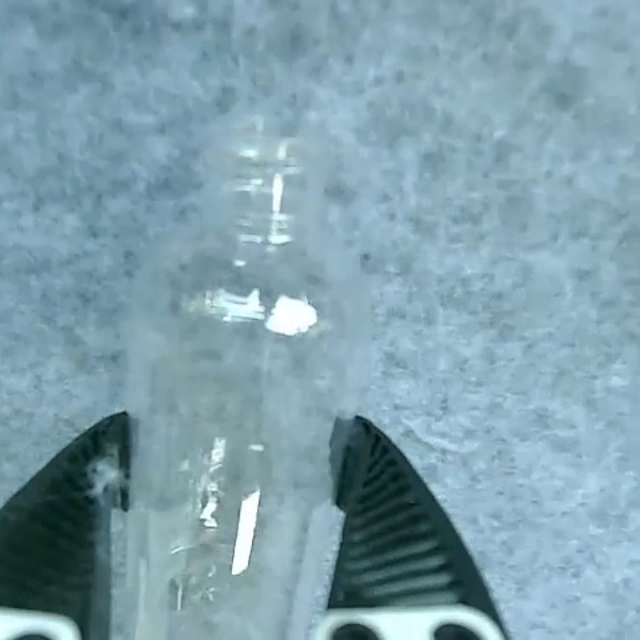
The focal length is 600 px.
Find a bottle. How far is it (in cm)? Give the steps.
Pixel: (250, 319)
Edges: (131, 375), (348, 384)
Size in pixels = sqrt((348 - 131)**2 + (384 - 375)**2) = 217 px
Actual size ~ 4.7 cm
Depth = focal length * actual size / size in pixels = 600 * 4.7 / 217 = 13.0 cm
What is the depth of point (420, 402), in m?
0.136
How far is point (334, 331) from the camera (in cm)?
12.3
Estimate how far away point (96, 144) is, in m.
0.115
